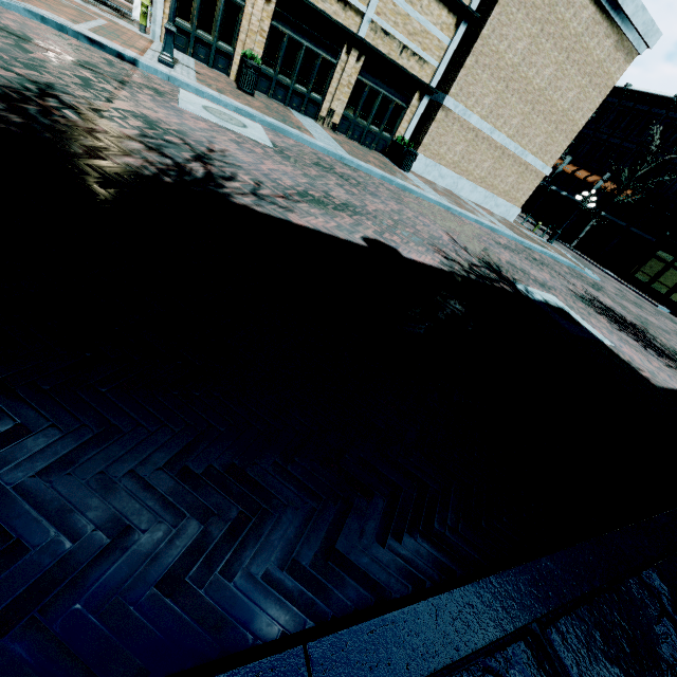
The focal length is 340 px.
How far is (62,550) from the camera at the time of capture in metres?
1.28

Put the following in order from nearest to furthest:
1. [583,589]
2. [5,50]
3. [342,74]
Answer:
1. [583,589]
2. [5,50]
3. [342,74]

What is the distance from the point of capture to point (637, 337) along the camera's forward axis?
10.6m

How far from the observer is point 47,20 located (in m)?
7.16

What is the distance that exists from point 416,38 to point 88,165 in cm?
1633

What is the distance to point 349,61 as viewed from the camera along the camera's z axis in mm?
14000

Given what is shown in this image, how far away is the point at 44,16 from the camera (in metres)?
7.12

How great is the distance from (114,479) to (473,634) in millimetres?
1789

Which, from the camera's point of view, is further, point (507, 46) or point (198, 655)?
point (507, 46)

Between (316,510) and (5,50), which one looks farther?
(5,50)

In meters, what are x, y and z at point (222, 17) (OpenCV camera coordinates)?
(-4.19, -11.63, 12.26)

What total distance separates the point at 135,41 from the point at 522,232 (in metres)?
19.6

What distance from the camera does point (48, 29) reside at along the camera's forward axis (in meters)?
7.05

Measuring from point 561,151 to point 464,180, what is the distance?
6434mm

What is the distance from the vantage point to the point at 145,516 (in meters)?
1.48

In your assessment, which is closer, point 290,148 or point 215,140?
point 215,140

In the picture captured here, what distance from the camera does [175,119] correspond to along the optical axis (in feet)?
20.4

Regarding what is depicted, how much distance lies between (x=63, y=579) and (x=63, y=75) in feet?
23.8

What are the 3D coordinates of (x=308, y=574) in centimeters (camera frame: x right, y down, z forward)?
(-14, 111, 159)

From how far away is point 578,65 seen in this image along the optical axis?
17.1m

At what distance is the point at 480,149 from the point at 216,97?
1525cm

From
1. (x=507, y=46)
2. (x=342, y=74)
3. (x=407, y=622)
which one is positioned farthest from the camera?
(x=507, y=46)

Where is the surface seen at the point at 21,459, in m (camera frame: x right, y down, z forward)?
(-1.35, 0.51, 1.44)
